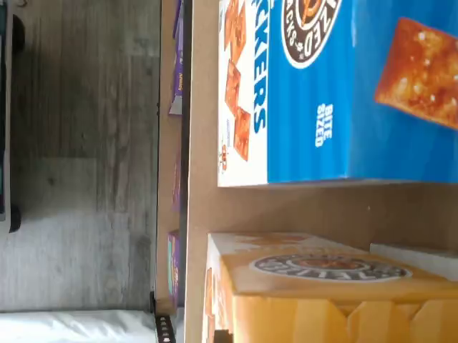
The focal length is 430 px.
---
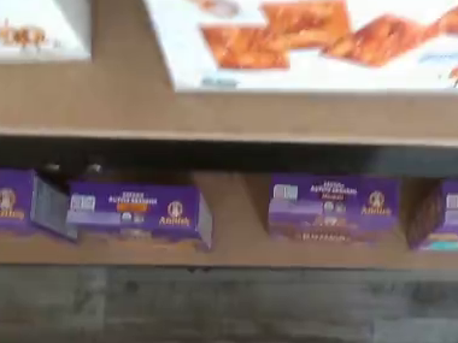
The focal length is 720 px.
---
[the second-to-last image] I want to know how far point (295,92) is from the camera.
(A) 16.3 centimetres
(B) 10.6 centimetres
A
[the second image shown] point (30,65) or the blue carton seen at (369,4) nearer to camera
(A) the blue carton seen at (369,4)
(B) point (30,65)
A
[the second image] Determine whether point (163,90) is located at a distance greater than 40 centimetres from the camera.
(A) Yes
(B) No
B
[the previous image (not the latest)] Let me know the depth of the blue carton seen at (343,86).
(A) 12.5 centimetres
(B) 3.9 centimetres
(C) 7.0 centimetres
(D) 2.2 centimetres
A
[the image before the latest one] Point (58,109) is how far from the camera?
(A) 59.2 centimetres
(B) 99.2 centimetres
B
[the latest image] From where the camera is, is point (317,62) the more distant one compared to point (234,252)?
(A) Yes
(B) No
B
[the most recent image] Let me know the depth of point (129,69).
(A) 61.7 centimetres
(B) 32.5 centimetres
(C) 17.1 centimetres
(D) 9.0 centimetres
B
